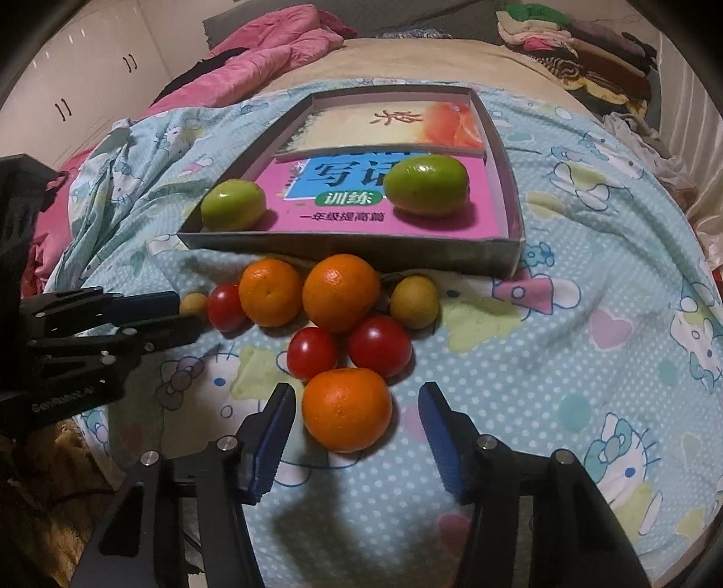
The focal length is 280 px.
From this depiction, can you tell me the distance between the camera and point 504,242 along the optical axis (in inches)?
4.37

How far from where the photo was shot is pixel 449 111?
0.239m

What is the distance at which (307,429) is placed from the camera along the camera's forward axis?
13.0cm

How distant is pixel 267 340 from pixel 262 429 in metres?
0.080

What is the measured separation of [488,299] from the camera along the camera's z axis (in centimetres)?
13.1

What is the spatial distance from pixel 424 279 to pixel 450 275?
1.4 centimetres

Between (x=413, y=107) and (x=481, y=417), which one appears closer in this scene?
(x=481, y=417)

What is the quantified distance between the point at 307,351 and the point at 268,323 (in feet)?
0.109

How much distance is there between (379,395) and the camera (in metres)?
0.113

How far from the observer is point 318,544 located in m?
0.098

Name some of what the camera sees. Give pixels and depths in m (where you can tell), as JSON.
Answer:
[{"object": "pink quilt", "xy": [270, 49]}, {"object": "pink workbook", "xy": [334, 212], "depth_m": 0.186}, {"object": "pale blue cotton blanket", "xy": [564, 343], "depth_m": 0.115}, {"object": "shallow grey cardboard box lid", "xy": [353, 246], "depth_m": 0.137}]

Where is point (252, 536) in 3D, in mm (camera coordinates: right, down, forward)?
(-55, 114, 103)

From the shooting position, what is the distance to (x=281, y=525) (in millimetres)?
105

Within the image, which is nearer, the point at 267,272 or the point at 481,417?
the point at 481,417

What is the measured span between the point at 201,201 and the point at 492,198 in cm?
22.3

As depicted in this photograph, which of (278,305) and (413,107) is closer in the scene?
(278,305)

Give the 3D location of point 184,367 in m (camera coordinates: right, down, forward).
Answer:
(-0.111, 0.032, 0.150)

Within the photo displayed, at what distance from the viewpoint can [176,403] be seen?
0.450 ft
